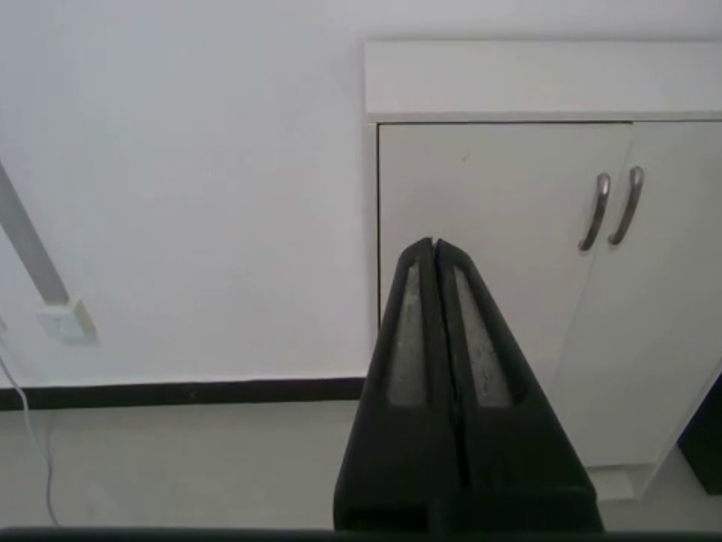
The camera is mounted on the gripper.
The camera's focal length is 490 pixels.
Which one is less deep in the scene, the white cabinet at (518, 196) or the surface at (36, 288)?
the white cabinet at (518, 196)
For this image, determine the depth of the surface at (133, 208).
36.5 in
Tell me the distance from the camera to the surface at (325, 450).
45.2 in
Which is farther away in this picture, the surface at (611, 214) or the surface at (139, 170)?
the surface at (139, 170)
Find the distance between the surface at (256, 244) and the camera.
38.4 in
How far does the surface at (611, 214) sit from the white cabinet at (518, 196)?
4.9 in
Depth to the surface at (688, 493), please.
40.9 in
